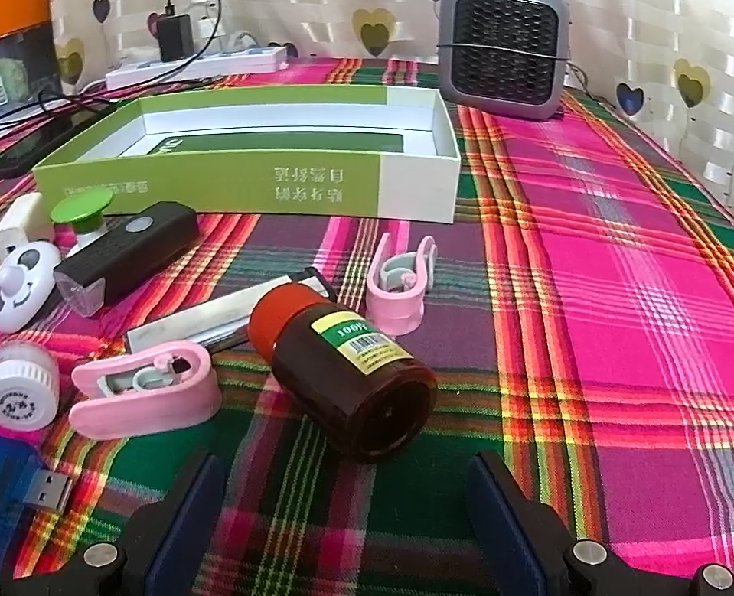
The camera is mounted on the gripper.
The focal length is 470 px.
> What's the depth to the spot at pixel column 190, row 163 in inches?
Roughly 8.5 in.
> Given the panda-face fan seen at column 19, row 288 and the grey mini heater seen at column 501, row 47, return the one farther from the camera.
The grey mini heater.
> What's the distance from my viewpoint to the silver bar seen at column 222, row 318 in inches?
Roughly 6.3 in.
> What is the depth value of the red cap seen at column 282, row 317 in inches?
Roughly 5.3 in.
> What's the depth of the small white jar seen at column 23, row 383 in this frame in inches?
Roughly 4.5 in.
